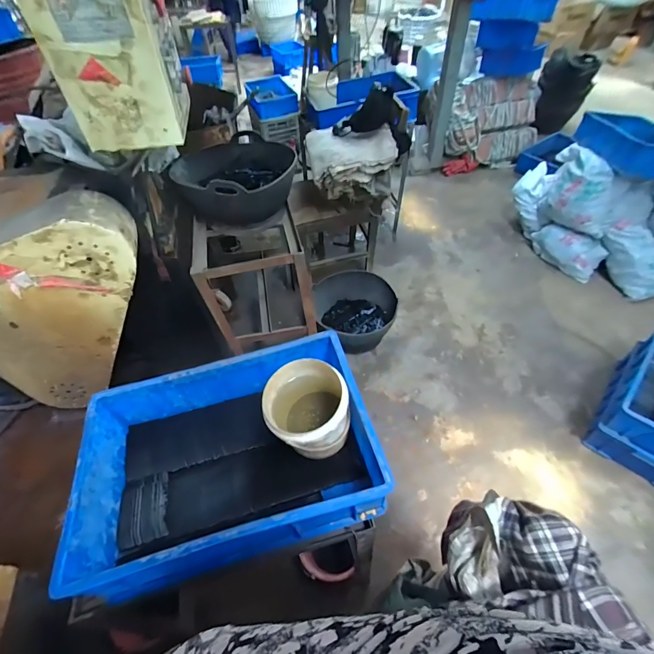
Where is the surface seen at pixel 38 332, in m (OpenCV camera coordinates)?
(-0.877, 0.015, 1.078)

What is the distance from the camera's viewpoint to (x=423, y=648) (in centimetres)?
14.6

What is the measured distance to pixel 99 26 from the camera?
647mm

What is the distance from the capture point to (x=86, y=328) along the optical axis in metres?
1.115

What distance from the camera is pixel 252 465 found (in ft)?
2.402

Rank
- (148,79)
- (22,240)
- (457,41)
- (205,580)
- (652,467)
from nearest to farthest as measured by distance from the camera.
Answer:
(148,79), (22,240), (205,580), (652,467), (457,41)

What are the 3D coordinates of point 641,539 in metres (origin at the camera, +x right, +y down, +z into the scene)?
(1.083, 0.734, 1.221)

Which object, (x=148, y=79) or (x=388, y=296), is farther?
(x=388, y=296)

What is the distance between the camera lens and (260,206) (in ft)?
4.332

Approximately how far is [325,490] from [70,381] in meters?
1.096

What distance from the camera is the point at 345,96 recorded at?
1.917 meters

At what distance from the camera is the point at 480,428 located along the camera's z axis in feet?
4.779

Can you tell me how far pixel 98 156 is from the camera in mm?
935

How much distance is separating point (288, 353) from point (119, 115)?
24.58 inches

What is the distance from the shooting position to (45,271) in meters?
0.929

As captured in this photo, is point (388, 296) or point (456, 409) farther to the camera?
point (388, 296)

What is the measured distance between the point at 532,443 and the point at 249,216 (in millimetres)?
1435

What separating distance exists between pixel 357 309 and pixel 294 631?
1588 millimetres

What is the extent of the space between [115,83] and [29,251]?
469 mm

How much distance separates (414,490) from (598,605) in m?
1.000

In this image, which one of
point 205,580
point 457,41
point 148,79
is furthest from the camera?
point 457,41

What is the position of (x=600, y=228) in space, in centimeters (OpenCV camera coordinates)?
(149.8, -54.1, 194.1)
